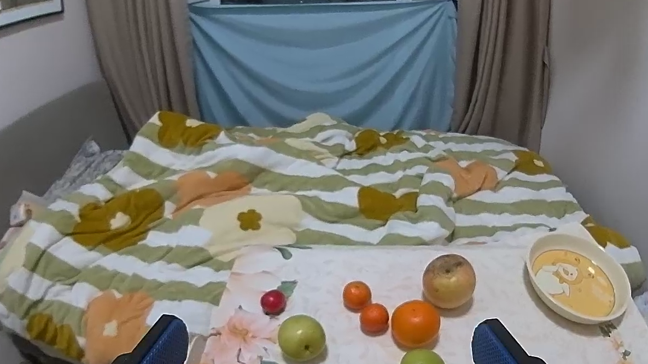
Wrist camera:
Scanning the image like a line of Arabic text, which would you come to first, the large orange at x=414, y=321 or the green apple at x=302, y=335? the large orange
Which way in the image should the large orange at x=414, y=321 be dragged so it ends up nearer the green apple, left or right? left
